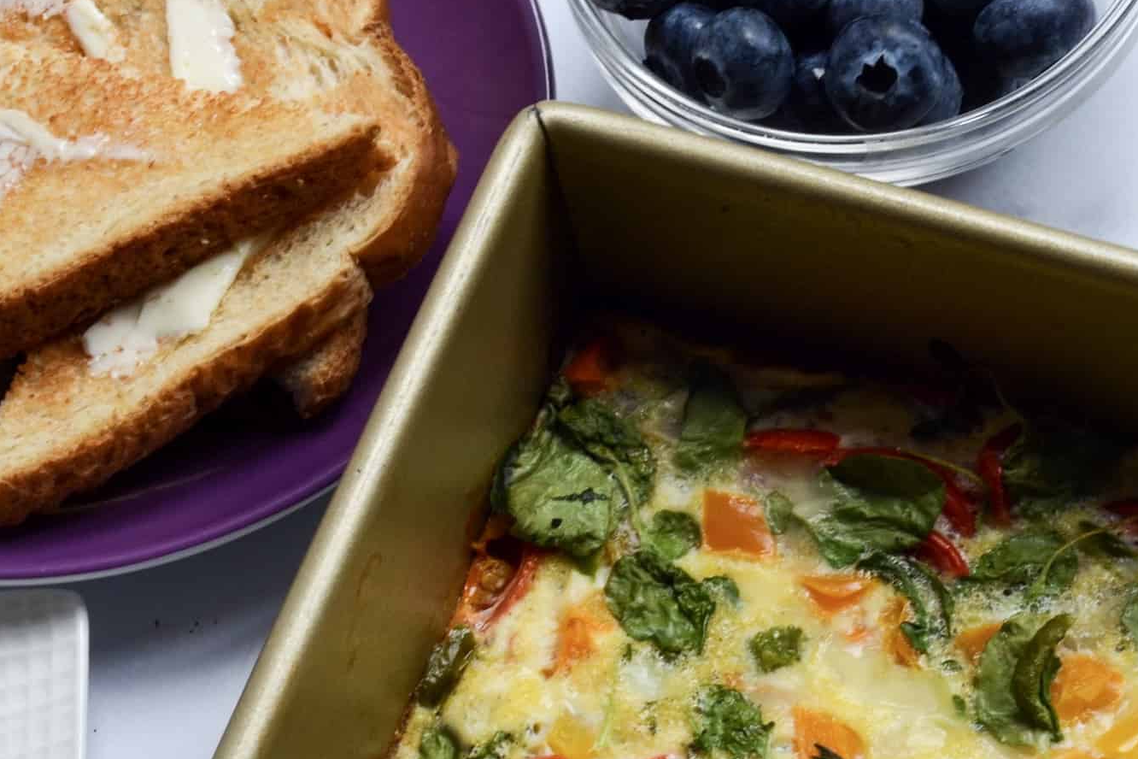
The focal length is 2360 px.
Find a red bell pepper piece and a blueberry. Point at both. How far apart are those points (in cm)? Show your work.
Red bell pepper piece: pixel (792, 442), depth ≈ 33.8 cm
Blueberry: pixel (1034, 24), depth ≈ 33.4 cm
Offset across the image ≈ 6.8 cm
Depth offset = 33.8 − 33.4 = 0.4 cm
Distance = √(offset across the image² + depth offset²) = √(6.8² + 0.4²) = 6.8 cm
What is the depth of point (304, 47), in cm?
37.6
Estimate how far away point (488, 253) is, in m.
0.32
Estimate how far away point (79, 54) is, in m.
0.38
